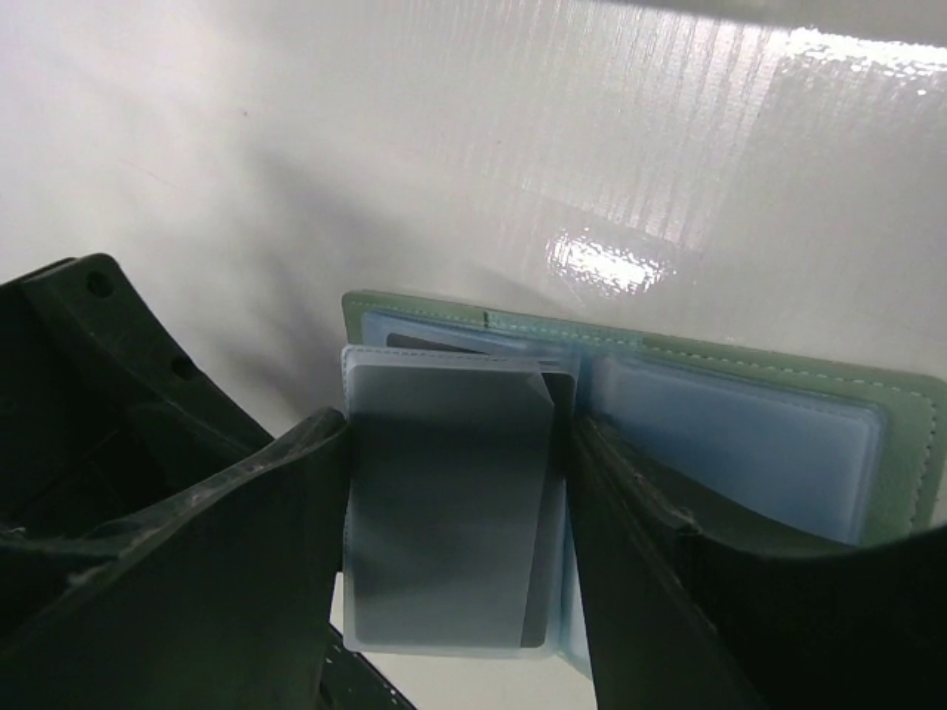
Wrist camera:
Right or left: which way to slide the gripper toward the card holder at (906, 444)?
right
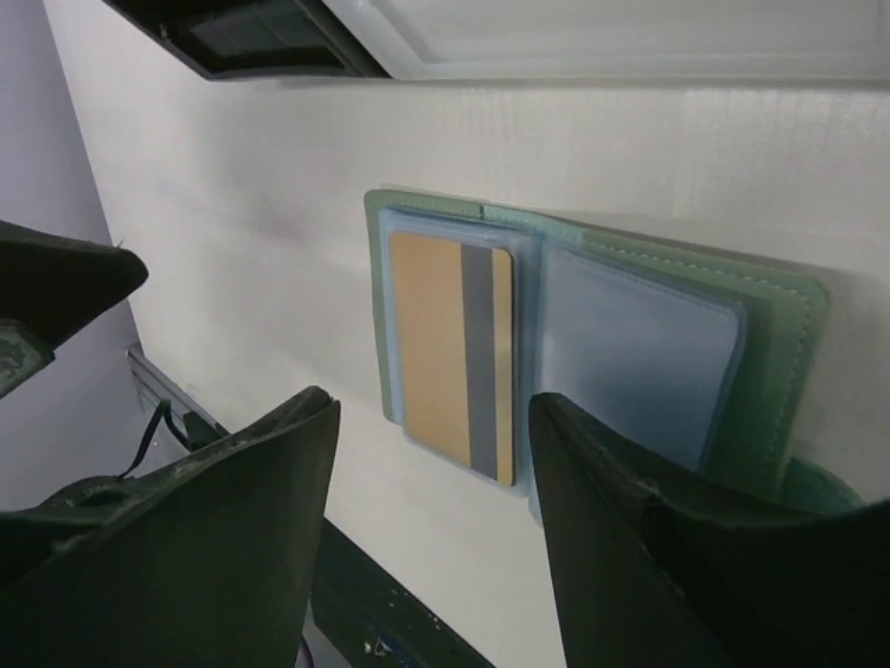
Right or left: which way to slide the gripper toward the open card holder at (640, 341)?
right
